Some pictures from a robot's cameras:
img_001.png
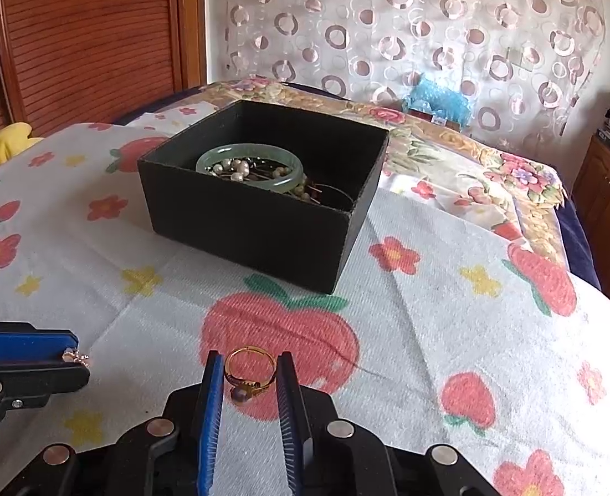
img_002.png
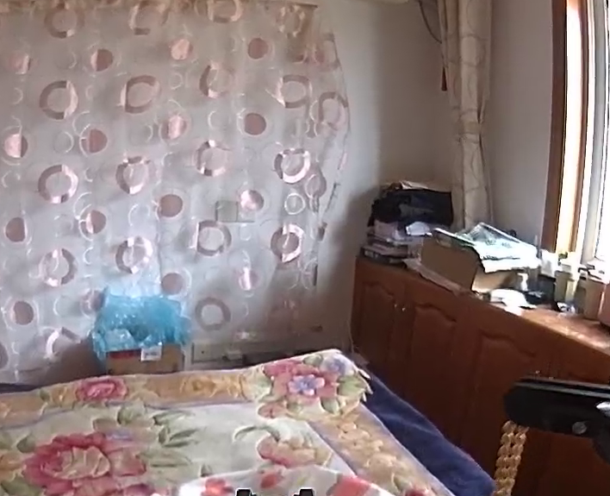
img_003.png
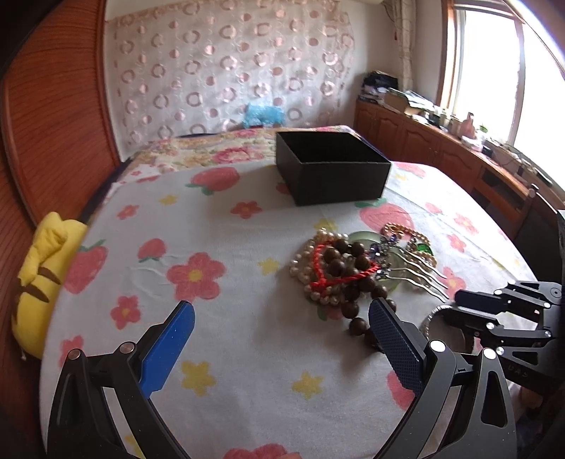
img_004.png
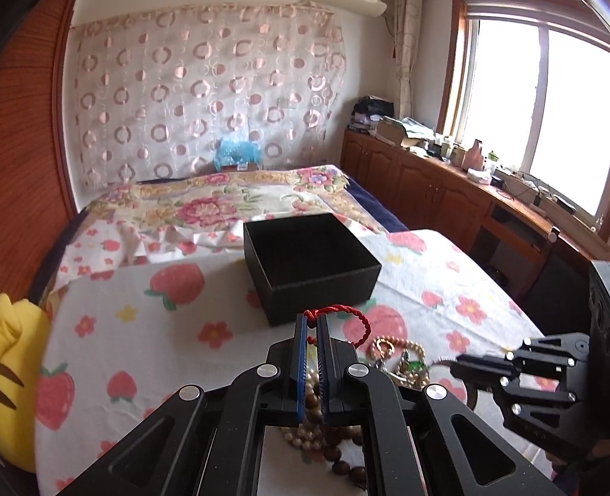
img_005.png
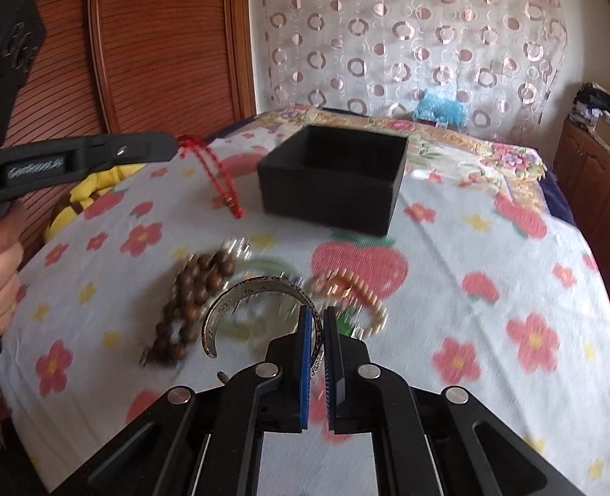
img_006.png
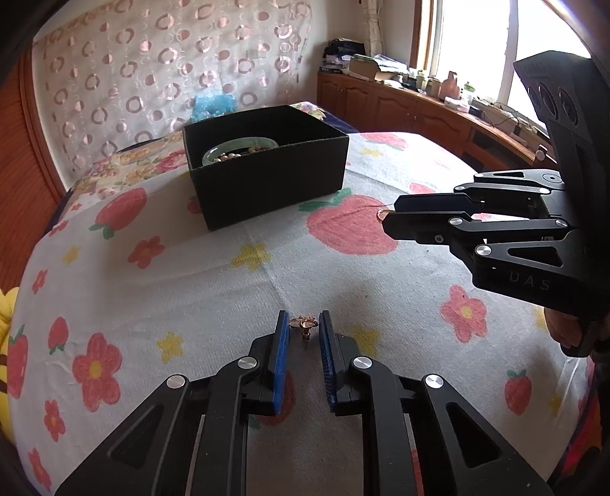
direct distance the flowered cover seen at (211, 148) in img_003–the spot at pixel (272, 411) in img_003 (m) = 1.28
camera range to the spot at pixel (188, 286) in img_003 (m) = 0.17
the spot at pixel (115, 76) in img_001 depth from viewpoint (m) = 0.90
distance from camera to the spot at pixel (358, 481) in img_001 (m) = 0.06
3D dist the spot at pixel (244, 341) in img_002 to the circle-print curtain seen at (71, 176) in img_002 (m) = 1.00
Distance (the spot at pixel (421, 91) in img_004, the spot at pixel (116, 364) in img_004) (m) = 2.42
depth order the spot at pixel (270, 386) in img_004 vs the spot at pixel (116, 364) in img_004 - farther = spot at pixel (116, 364) in img_004
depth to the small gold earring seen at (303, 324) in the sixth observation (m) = 0.13
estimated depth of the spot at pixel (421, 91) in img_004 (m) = 1.68
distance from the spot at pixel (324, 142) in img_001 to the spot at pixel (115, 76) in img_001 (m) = 1.02
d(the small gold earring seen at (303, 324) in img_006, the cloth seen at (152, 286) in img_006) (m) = 0.11
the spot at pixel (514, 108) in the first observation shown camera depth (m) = 1.56
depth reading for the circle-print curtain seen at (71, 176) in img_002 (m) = 1.88
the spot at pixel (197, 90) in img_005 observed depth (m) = 1.02
